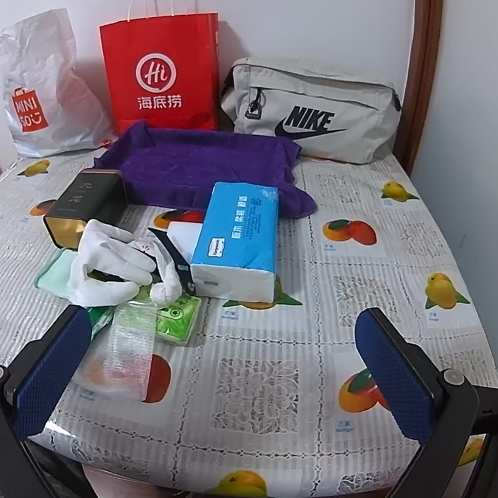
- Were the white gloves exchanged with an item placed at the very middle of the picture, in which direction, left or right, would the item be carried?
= left
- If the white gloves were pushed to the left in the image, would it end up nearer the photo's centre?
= no
